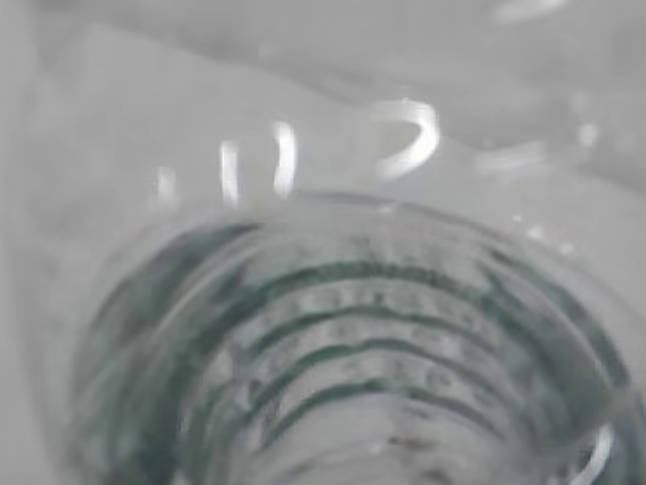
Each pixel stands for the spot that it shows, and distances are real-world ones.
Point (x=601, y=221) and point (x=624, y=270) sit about 0.032m from each other.
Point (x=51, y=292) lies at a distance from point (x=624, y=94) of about 0.284m.
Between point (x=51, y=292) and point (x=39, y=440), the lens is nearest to point (x=39, y=440).
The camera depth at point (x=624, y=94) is 0.421m.
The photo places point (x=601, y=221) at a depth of 0.414m.
